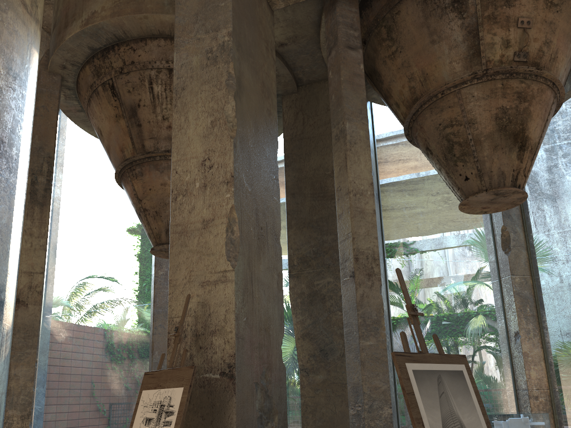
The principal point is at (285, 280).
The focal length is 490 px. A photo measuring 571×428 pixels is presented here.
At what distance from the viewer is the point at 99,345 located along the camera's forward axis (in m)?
33.9

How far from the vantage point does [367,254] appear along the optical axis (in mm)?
5167

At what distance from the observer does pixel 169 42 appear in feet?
22.8

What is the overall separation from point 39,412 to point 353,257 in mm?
32114

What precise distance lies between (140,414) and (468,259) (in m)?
55.2

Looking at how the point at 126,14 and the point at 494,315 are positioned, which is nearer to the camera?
the point at 126,14

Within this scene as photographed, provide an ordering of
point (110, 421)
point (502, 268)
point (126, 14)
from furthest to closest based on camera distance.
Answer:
point (110, 421), point (502, 268), point (126, 14)

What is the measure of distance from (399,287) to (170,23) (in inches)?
1678

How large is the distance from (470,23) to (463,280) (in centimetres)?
4471

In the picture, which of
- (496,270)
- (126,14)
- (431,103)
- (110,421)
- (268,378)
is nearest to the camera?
(268,378)

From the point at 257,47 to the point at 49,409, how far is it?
32.0 metres

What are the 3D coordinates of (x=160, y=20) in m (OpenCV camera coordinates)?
(-1.69, -3.52, 6.63)

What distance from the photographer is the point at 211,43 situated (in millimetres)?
4548

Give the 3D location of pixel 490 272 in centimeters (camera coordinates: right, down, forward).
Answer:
(1537, -60, 3665)

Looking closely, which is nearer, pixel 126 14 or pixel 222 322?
pixel 222 322

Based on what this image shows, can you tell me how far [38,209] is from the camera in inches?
278

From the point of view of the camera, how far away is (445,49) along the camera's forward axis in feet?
19.1

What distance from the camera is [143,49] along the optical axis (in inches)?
274

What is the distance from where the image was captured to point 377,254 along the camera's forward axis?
522 cm

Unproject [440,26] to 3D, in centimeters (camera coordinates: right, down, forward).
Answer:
(182, -299, 577)

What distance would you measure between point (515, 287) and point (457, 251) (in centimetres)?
4911

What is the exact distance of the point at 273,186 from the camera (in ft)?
16.5

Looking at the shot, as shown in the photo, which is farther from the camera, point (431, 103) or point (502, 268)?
point (502, 268)
